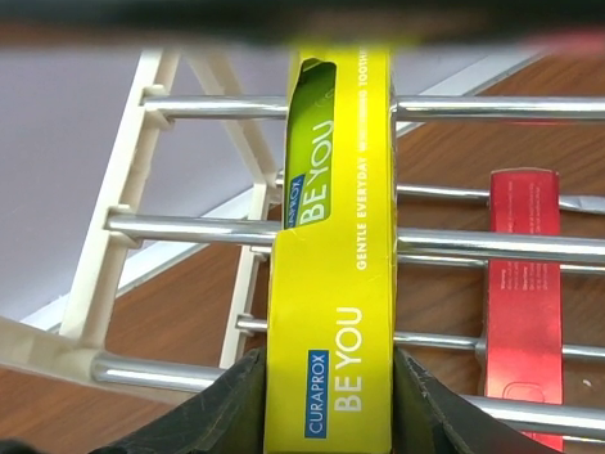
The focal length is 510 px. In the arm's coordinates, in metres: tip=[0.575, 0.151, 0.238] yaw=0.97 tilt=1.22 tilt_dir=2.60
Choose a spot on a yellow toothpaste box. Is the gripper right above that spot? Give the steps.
Yellow toothpaste box: at (333, 252)
Spot straight below the gripper: (329, 360)
Gap right in the picture ≈ 0.004 m
Gap up in the picture ≈ 0.026 m
Picture right, in the arm's axes = (cos(yaw), sin(yaw)) = (cos(0.97), sin(0.97)) = (0.565, 0.825)
Picture up, in the arm's axes = (-sin(yaw), cos(yaw)) = (-0.825, 0.565)
Move = gap right · picture right + gap up · picture up = 0.004 · (0.565, 0.825) + 0.026 · (-0.825, 0.565) = (-0.019, 0.018) m
Goal = tip + move = (0.575, 0.151) + (-0.019, 0.018) = (0.556, 0.169) m
Length of the move = √((-0.019)² + 0.018²) = 0.026 m
Lined up (within 0.02 m)? 0.026 ≥ 0.02, so no
